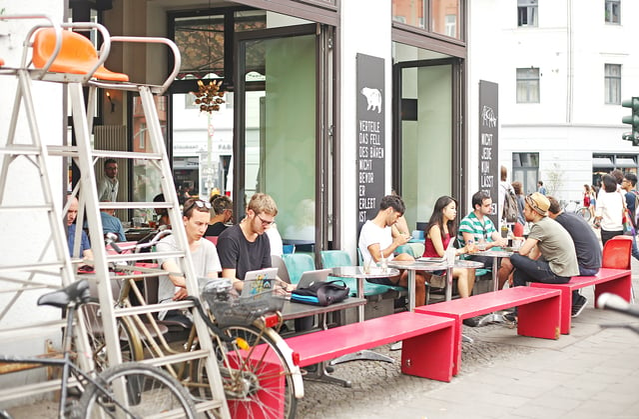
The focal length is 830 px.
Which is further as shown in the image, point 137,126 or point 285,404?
point 137,126

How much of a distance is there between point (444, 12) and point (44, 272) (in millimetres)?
7752

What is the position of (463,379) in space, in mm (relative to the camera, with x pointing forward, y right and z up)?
(6809, 1186, -1395)

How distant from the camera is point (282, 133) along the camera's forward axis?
9781 millimetres

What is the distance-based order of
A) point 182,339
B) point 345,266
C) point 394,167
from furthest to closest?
point 394,167 → point 345,266 → point 182,339

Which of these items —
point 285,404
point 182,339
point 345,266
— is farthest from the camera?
point 345,266

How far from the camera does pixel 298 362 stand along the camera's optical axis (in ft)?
16.4

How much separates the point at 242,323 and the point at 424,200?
26.2 feet

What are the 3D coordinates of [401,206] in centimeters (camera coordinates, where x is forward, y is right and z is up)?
(848, 84, 3)

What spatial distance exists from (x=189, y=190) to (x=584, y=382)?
13.3m

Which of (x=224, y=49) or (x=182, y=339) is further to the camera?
(x=224, y=49)

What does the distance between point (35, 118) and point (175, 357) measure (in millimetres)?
1570

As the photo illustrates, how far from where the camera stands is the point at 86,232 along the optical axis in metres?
7.78

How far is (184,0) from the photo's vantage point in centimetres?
1394

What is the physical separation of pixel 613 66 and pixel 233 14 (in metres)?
22.0

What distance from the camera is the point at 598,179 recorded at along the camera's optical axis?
31.4 meters

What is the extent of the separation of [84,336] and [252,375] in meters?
1.08

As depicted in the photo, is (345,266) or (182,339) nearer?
(182,339)

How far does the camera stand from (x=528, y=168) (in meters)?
31.3

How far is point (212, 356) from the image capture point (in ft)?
15.9

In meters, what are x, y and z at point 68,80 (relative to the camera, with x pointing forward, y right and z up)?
(4.98, -1.51, 0.78)

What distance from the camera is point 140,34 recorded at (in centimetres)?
1398

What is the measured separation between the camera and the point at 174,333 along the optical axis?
19.7ft
